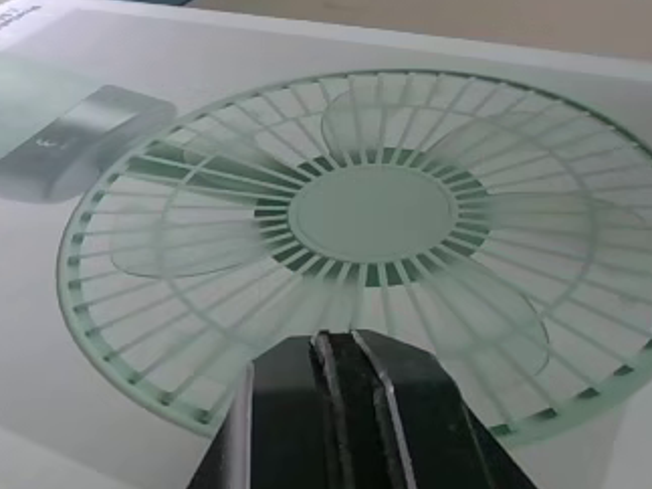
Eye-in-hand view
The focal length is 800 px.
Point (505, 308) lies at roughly 11.9 cm from the camera.
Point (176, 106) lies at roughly 18.1 cm from the camera.
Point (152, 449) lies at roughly 10.1 cm from the camera.
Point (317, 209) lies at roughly 14.3 cm from the camera.
